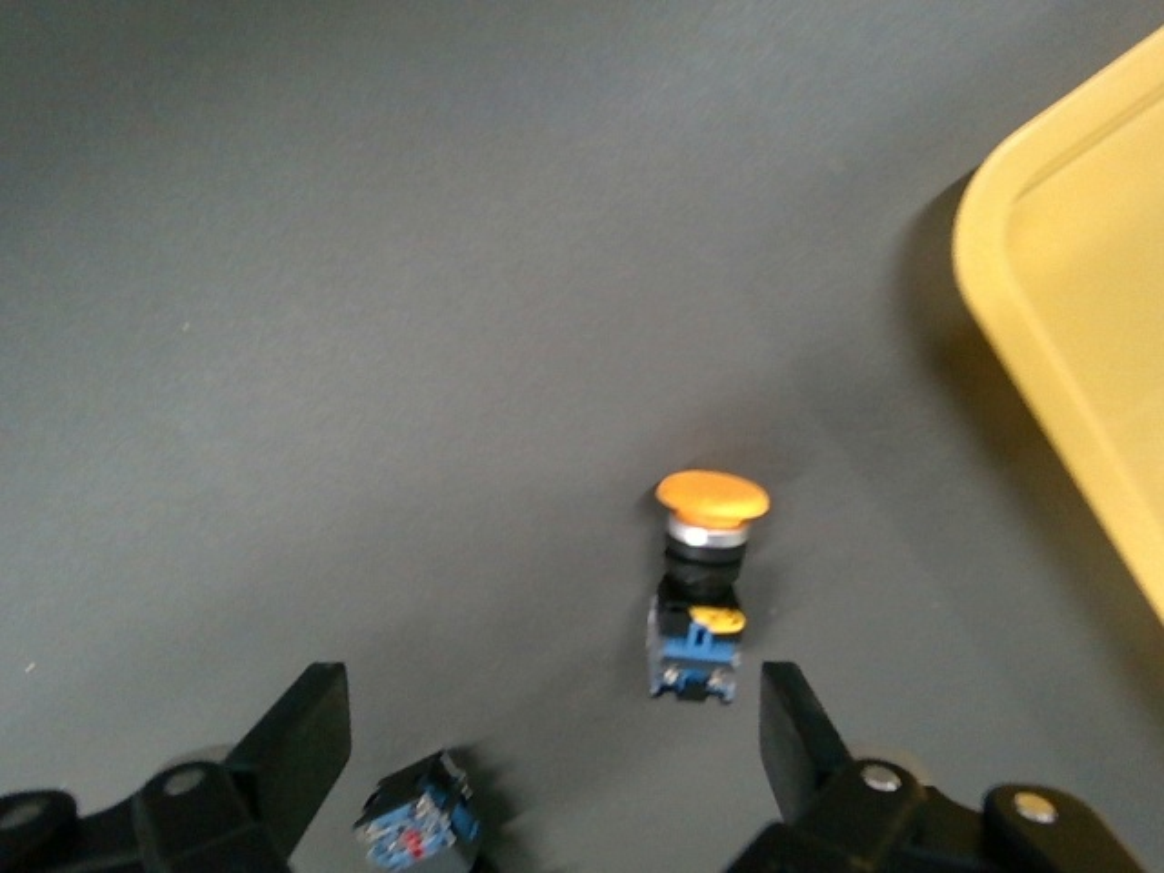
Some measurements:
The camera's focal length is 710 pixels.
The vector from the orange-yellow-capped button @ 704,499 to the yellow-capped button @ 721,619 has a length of 0.042 meters.
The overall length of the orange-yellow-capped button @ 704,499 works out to 0.039 meters.
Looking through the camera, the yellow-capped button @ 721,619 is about 0.244 meters away.
